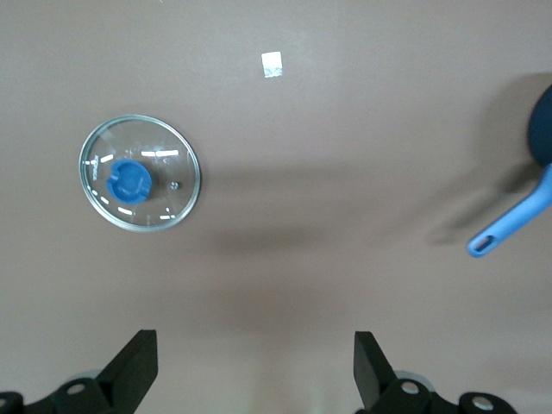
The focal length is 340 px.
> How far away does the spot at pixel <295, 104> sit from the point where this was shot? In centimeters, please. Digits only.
46.7
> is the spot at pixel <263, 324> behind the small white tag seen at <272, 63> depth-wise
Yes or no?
Yes
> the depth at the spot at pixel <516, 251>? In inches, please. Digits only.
21.6
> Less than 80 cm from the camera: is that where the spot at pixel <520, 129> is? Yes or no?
Yes
